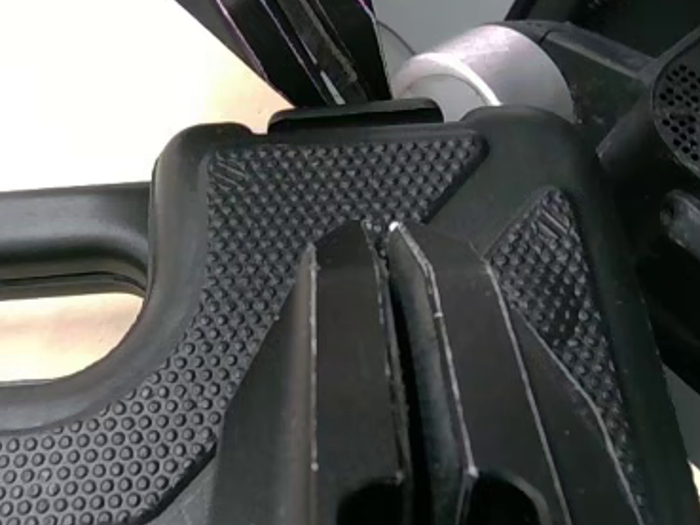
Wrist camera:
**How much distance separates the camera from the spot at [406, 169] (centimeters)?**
It's 12 centimeters away.

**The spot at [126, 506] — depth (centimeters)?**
I'd estimate 8 centimeters.

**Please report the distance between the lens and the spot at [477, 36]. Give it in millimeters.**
Close to 343 millimeters.

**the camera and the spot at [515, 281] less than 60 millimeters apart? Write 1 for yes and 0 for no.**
0

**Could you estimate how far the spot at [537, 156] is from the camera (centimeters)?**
It's roughly 12 centimeters from the lens.

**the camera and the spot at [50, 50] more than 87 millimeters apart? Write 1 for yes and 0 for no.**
1

